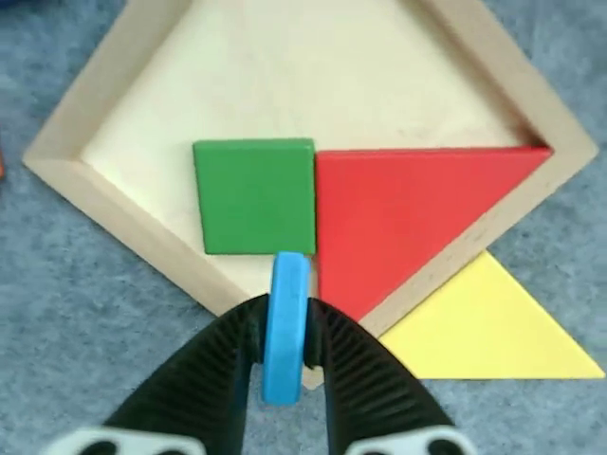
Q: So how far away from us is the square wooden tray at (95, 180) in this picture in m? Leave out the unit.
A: 0.133
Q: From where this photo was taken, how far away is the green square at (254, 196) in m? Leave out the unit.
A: 0.127
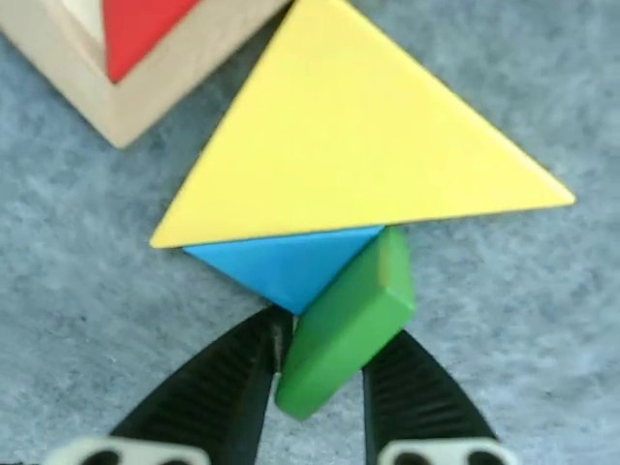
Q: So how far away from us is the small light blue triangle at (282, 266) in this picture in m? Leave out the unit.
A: 0.105
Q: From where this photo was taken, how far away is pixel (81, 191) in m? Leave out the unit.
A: 0.107
